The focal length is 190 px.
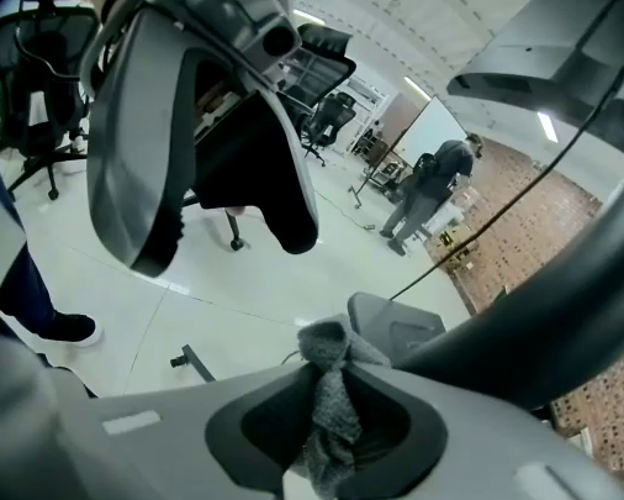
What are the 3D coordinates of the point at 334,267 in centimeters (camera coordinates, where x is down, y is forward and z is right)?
(12.3, 132.0, 16.3)

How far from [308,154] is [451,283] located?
126.78 inches

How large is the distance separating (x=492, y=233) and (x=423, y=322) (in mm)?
3235

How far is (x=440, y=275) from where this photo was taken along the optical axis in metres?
2.415

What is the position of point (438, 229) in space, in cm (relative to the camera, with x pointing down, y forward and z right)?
(-41.1, 283.3, 219.8)

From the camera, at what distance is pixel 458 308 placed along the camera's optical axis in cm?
200.0

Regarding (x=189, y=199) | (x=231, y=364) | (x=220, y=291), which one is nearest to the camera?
(x=231, y=364)

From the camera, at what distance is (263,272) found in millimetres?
968

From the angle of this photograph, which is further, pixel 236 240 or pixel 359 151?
pixel 359 151

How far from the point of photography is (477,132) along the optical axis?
2.699m

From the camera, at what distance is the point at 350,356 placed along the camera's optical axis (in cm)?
9.1

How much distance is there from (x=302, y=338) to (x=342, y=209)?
2.164 meters

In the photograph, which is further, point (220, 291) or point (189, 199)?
point (189, 199)

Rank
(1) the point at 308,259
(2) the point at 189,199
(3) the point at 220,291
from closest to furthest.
(3) the point at 220,291 < (2) the point at 189,199 < (1) the point at 308,259

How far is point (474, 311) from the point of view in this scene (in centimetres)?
201.7

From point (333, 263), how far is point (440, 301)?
1.572 meters

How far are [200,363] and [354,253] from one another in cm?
136.9

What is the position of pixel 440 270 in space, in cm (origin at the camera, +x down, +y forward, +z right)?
(30.6, 255.8, 206.3)

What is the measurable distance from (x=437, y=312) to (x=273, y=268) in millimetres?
1781

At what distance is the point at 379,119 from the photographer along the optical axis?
4.304 m

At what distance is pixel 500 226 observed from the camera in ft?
6.693

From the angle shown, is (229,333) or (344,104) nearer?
(229,333)

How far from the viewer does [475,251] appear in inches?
92.31
